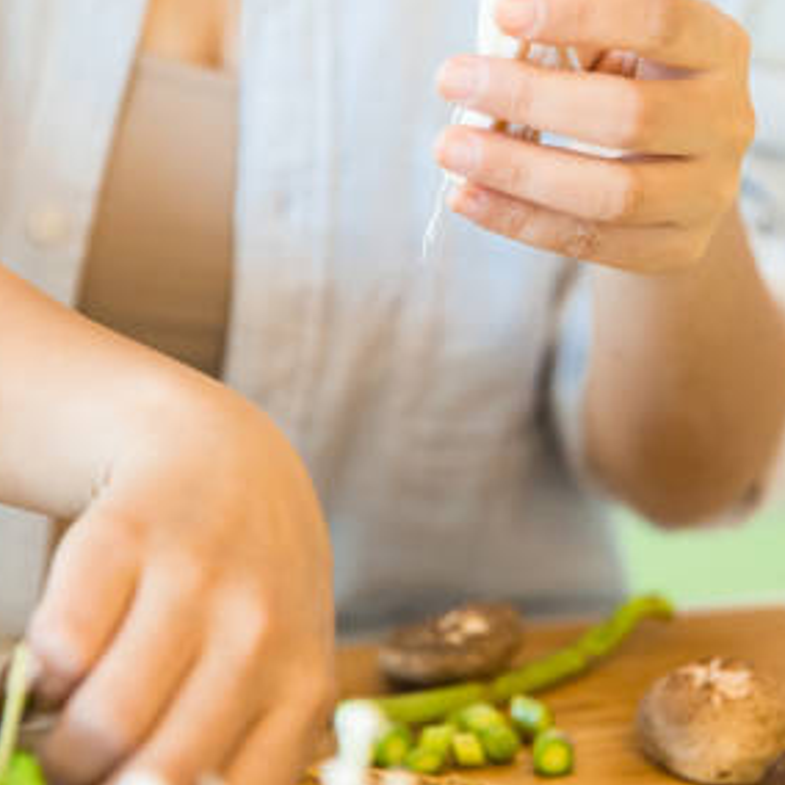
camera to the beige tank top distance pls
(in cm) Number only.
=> 88.7
